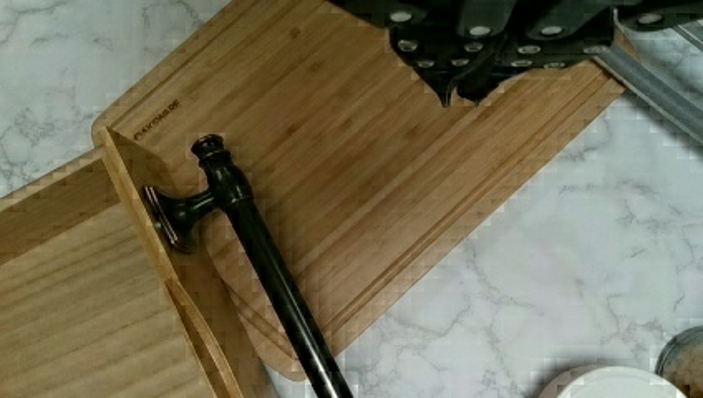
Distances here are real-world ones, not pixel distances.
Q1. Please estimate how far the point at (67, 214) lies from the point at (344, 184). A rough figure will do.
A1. 22 centimetres

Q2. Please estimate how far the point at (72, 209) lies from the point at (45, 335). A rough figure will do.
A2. 11 centimetres

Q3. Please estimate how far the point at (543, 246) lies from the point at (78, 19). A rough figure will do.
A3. 47 centimetres

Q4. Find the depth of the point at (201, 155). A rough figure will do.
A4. 38 centimetres

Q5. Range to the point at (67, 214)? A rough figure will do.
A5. 41 centimetres

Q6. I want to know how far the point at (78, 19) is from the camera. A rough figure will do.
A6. 48 centimetres

